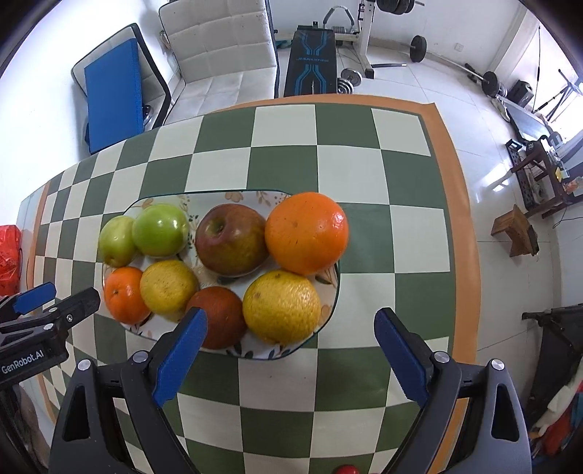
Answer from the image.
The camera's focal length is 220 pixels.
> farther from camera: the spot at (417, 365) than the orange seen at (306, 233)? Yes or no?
No.
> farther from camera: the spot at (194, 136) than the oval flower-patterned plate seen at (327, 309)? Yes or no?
Yes.
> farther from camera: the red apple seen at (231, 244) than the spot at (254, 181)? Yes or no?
No.
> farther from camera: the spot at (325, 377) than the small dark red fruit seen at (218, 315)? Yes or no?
Yes.
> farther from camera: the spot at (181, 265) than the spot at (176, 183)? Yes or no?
No.
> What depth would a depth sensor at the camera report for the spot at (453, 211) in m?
It's roughly 0.222 m from the lens.
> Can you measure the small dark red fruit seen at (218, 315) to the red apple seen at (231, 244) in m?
Looks like 0.056 m.
